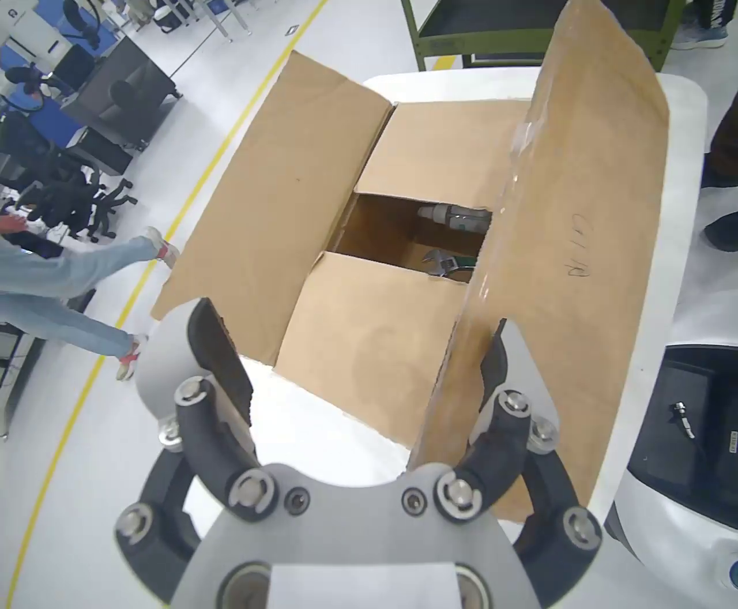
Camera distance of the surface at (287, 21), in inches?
Its depth is about 92.8 in.

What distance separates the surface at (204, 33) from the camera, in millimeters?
Looks like 3172 mm.

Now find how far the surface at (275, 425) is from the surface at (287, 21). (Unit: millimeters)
About 3464 mm apart.

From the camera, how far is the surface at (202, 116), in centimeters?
I'd estimate 236.5 cm.

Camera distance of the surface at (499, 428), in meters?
0.075 m from the camera.

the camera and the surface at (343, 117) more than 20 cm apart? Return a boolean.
True

